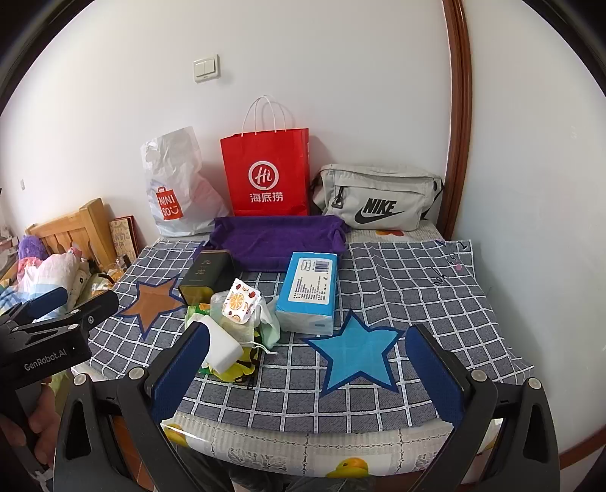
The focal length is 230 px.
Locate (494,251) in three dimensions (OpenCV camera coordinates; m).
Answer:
(0.518, -0.018, 0.494)

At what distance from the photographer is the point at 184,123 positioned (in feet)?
2.004

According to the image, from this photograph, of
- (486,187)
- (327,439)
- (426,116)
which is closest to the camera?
(327,439)

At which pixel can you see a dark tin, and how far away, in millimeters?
[206, 278], 402 millimeters

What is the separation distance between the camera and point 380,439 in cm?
22.3

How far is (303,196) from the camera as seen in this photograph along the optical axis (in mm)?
635

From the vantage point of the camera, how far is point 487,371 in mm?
261

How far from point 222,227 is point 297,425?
54.2 cm

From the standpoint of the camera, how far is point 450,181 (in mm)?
667

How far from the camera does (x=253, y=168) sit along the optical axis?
0.592 m

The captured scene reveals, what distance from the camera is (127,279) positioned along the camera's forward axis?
48.4 cm

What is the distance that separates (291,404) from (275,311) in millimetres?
145

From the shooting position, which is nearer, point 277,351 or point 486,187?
point 277,351

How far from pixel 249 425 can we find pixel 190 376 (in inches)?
9.17

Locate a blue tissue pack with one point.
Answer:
(309, 287)

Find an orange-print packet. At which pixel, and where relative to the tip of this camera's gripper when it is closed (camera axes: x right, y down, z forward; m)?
(240,300), offset (-0.107, 0.031, 0.223)

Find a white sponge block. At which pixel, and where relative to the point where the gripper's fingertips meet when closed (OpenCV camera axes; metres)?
(224, 342), offset (-0.115, 0.079, 0.158)

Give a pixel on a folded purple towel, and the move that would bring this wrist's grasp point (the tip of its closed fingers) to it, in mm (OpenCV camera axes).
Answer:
(278, 240), offset (-78, -82, 480)

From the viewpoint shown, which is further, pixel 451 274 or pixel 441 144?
pixel 441 144

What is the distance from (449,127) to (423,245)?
0.433 metres

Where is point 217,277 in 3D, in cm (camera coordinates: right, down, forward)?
(-17.0, 3.8, 41.6)

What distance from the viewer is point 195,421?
0.240m
